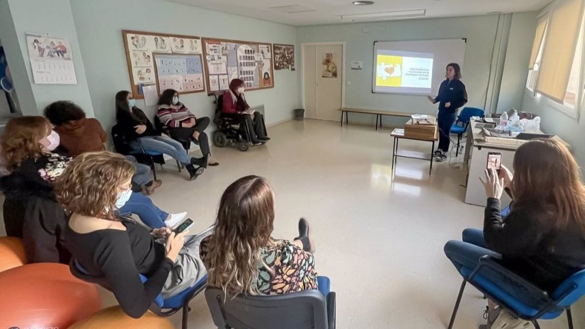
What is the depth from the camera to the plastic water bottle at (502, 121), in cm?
365.4
